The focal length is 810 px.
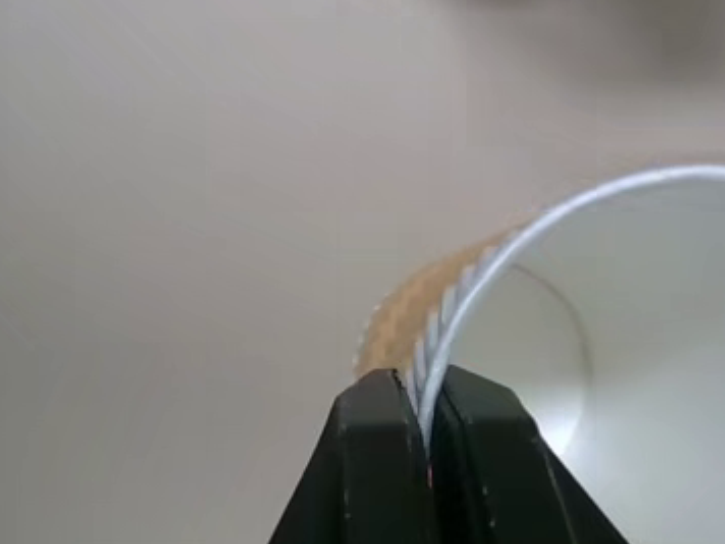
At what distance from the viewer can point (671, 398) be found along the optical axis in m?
0.139

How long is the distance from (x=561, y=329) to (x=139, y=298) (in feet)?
0.356

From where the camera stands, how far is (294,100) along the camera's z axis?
214 mm

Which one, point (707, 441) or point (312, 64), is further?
point (312, 64)

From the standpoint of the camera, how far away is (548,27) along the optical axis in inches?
8.88

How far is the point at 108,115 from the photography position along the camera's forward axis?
0.204 meters

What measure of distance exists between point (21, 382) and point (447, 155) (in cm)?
12.8

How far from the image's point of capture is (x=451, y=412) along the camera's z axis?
7.9 cm

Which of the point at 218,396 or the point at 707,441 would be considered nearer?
the point at 707,441

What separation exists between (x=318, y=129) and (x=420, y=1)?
0.142 ft

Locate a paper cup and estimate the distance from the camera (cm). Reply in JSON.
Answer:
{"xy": [723, 434], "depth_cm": 12.4}

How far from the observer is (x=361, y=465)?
0.230ft

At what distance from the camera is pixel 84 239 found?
0.673 ft

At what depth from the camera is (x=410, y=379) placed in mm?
86

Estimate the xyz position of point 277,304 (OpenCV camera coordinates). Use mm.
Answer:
(-23, 9, 218)

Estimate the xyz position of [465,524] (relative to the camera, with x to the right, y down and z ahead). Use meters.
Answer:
(0.009, 0.022, 0.068)
